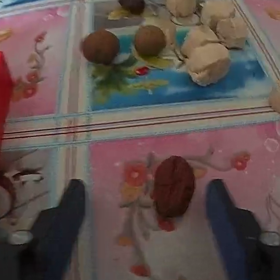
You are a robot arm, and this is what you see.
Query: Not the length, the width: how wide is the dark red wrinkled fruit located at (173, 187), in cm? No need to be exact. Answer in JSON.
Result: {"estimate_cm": 2}
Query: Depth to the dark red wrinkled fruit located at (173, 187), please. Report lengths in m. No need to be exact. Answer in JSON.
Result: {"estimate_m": 0.12}
